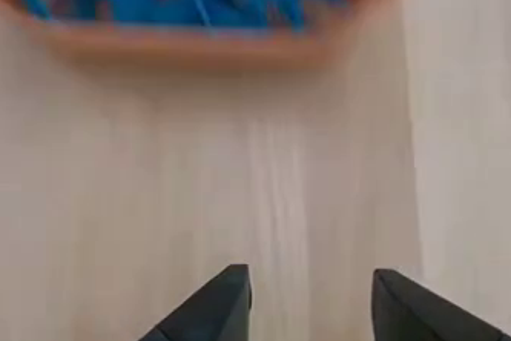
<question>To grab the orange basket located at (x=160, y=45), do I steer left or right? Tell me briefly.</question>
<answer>Left, I think.</answer>
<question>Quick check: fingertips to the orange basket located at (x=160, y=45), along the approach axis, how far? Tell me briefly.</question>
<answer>94 millimetres from the fingertips.</answer>
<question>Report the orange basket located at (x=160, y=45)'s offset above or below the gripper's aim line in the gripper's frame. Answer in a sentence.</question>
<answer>Shift 45 millimetres up.</answer>
